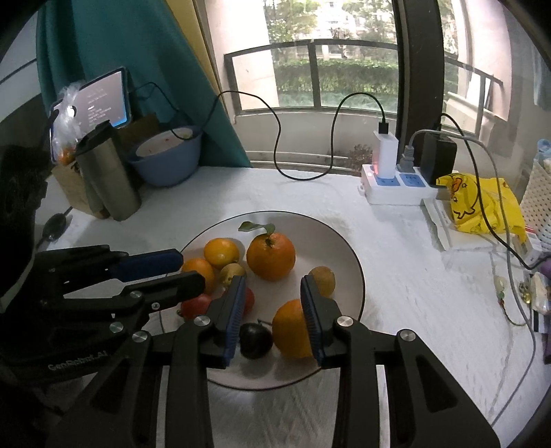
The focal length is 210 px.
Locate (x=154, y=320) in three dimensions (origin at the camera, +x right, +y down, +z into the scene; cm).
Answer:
(-12.0, 9.7, 17.6)

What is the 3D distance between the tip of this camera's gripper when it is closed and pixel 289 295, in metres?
0.057

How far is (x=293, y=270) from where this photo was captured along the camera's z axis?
19.8 cm

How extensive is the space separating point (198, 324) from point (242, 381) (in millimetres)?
77

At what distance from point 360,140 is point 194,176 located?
151.7 centimetres

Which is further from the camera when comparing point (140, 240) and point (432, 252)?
point (140, 240)

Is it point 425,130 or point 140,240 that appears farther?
point 140,240

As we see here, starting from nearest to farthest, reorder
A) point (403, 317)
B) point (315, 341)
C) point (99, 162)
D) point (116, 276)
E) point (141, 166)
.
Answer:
point (315, 341) → point (116, 276) → point (403, 317) → point (99, 162) → point (141, 166)

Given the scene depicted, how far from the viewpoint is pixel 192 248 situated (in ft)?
0.686

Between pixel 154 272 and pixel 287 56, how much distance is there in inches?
74.11

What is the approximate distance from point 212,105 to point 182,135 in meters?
0.125

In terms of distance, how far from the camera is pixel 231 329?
0.251 feet

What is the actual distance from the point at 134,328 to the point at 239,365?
0.093m

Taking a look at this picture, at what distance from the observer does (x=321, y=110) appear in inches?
60.65

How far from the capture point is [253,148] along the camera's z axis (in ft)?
6.474

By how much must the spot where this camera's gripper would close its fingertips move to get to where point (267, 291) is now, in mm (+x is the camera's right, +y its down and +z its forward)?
(-5, 22, 56)

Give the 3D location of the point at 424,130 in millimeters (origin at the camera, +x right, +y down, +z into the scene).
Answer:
(197, -123, 201)

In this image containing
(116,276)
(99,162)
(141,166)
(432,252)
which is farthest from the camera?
(141,166)

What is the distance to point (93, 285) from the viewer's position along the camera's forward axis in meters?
0.211

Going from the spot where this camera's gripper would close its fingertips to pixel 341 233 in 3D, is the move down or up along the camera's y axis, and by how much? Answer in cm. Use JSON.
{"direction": "up", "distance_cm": 2.8}

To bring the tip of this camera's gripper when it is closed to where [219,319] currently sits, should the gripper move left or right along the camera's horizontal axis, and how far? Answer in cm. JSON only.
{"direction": "left", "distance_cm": 2.3}

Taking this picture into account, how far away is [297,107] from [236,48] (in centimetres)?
82.2

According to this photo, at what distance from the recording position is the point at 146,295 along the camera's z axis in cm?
10.0

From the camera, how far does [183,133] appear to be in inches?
15.05

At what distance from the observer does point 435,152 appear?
0.662ft

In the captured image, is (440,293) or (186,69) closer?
(440,293)

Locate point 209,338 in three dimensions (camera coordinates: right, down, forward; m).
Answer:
(-0.024, 0.044, 0.072)
